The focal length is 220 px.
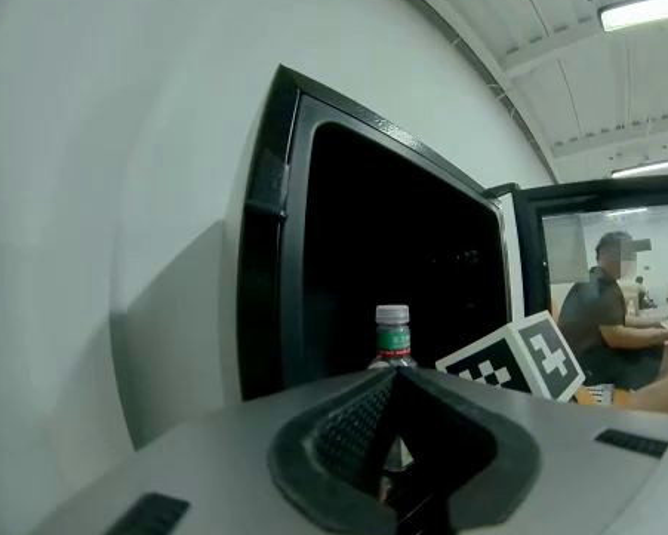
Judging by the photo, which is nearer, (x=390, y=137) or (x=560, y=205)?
(x=390, y=137)

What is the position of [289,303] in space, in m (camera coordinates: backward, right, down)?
(-0.123, -0.024, 0.019)

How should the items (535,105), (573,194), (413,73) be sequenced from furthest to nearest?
1. (535,105)
2. (413,73)
3. (573,194)

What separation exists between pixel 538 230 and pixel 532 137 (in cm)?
313.0

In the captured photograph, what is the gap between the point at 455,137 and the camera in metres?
0.897

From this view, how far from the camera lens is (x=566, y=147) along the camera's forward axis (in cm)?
183.8

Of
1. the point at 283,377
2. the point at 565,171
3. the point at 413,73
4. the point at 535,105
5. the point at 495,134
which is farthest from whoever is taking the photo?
the point at 565,171

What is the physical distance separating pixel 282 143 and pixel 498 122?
2.142m

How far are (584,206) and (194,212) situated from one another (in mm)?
668

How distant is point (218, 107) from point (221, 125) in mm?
47

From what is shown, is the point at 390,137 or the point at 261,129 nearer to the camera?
the point at 261,129

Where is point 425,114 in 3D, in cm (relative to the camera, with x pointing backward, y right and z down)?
(-78.4, 36.3, -66.3)

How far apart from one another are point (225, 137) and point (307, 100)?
39.6 cm

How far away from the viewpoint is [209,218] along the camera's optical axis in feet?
1.380

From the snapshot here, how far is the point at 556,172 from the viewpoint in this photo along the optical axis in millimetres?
2292

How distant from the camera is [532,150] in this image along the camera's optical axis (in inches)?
78.35

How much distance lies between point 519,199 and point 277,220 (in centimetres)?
34.5

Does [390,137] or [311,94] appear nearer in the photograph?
[311,94]

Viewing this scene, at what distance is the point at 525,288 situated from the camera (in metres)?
0.259

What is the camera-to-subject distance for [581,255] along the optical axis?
210 mm

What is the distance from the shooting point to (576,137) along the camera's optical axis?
1648 millimetres

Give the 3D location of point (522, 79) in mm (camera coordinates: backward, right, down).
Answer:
(-1245, 1696, -1873)

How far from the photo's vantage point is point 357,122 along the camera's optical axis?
0.524ft
